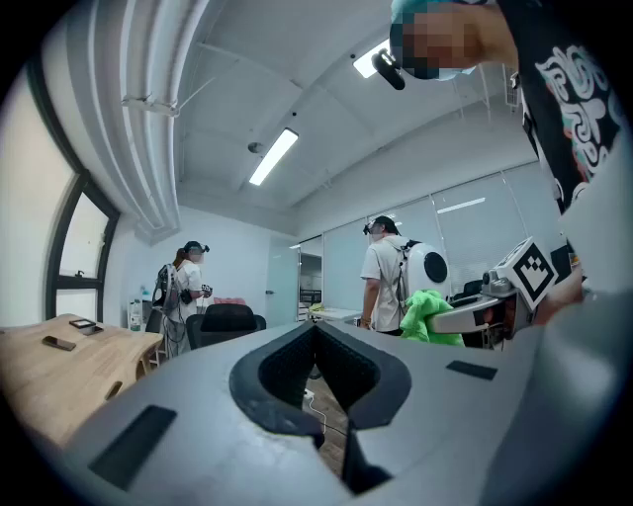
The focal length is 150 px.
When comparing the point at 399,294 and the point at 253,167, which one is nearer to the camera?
the point at 399,294

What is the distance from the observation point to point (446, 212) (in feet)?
5.06

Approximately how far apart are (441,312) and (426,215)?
7.229 ft

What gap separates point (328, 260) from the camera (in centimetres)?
311.9

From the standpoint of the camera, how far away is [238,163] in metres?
2.49

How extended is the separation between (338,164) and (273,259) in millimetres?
2572

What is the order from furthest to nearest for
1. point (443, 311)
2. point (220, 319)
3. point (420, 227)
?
1. point (420, 227)
2. point (220, 319)
3. point (443, 311)

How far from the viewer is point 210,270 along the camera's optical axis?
8.537 feet

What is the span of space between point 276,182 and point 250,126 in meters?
1.46

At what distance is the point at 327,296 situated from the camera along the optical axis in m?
2.98

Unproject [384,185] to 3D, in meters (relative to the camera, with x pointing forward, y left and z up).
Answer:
(2.297, -1.226, 1.100)

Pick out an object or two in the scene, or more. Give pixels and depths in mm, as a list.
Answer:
- chair (225, 325): 797 mm

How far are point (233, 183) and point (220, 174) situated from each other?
381 millimetres

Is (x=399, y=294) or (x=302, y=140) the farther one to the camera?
(x=302, y=140)

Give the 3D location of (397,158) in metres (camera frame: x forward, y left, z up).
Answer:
(2.117, -1.442, 1.554)

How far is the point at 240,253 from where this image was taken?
3074 millimetres

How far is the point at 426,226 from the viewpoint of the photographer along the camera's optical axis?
1746 millimetres

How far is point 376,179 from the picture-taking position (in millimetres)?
2417
